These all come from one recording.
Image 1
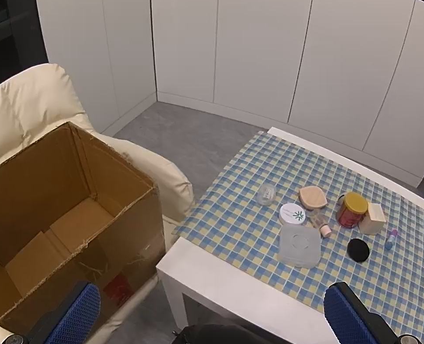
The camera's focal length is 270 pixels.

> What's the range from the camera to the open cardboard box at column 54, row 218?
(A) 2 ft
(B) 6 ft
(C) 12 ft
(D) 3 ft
(A)
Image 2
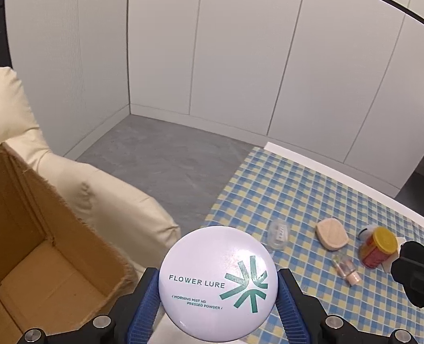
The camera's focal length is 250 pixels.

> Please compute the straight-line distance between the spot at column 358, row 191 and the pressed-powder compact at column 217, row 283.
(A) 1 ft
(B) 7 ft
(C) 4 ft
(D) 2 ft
(D)
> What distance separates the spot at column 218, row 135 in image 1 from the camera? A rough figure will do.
5 ft.
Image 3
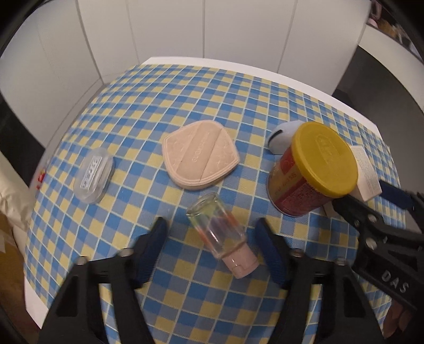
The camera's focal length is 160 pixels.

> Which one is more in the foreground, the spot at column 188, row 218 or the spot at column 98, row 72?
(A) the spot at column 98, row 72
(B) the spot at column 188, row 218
(B)
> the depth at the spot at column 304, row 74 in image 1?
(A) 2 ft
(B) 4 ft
(B)
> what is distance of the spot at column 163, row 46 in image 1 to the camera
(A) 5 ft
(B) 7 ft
(A)
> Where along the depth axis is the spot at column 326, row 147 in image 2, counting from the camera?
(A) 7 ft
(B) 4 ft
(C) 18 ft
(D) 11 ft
(B)
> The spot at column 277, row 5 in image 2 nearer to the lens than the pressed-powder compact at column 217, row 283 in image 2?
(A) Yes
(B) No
(B)
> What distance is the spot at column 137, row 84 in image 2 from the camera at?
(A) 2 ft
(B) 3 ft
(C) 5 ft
(C)
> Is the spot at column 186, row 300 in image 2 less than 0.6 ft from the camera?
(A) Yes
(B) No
(A)
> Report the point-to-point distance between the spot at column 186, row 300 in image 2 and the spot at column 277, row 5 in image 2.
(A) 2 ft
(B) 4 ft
(B)
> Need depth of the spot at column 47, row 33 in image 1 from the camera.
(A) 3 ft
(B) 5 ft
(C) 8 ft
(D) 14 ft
(A)
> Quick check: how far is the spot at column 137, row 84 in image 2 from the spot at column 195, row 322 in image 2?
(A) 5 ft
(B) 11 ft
(A)
